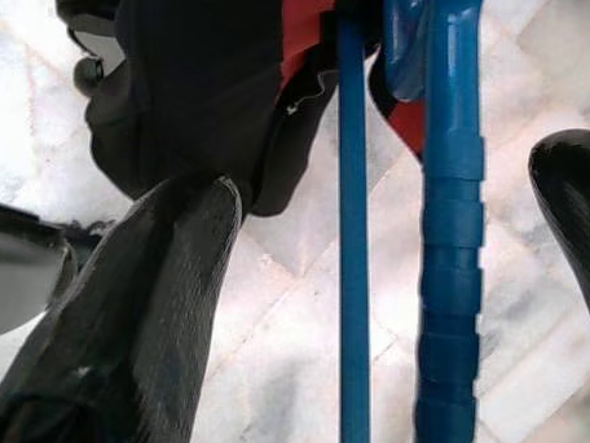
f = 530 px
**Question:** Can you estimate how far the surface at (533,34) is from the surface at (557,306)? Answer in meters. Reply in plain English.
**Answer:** Measured point to point, the surface at (557,306) and the surface at (533,34) are 0.490 m apart.

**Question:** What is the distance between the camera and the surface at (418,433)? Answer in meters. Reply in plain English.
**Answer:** The surface at (418,433) has a depth from the camera of 0.088 m.

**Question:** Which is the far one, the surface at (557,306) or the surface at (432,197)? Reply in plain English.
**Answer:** In terms of distance to the camera, between the surface at (557,306) and the surface at (432,197) the larger belongs to the surface at (557,306).

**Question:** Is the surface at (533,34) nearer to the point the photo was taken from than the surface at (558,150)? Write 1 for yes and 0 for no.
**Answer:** 0

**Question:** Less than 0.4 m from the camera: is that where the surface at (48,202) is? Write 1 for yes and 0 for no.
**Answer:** 0

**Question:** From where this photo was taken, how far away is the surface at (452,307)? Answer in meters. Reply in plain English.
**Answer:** In this image, the depth of the surface at (452,307) is roughly 0.088 m.

